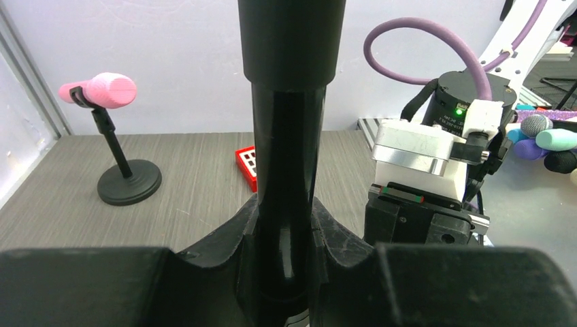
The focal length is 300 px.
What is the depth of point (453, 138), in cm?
16.2
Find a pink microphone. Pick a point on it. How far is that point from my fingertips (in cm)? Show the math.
Where the fingertips would meet: pixel (283, 200), depth ≈ 14.9 cm
Pink microphone: pixel (109, 90), depth ≈ 35.1 cm
Forward = object depth - fingertip depth = 35.1 - 14.9 = 20.2 cm
Right of the fingertips ≈ -21.3 cm
Down from the fingertips ≈ -10.8 cm
Straight-line distance = √(forward² + right² + down²) = √(20.2² + (-21.3)² + (-10.8)²) = 31.3 cm
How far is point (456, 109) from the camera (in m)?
0.218
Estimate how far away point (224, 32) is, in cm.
57.7
